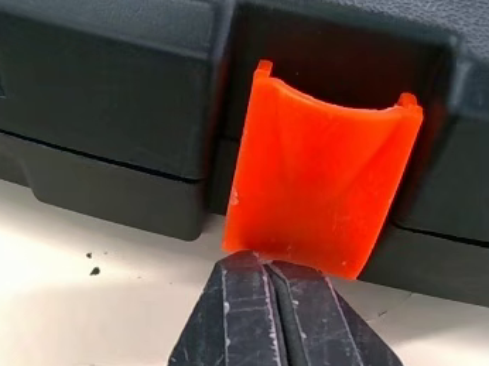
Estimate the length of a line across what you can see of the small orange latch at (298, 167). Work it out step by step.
Real size ≈ 2.7 cm
Endpoints: (238, 154), (398, 190)
Size in the image = √((398 − 238)² + (190 − 154)²) = 164 px
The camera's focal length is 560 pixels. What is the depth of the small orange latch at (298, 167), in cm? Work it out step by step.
Distance = focal length × real size / size in the image = 560 × 2.7 / 164 = 9.2 cm
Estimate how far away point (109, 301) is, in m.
0.12
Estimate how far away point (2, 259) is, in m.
0.12
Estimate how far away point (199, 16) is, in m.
0.08
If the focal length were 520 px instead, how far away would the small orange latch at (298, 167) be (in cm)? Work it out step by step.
Distance = focal length × real size / size in the image = 520 × 2.7 / 164 = 8.6 cm
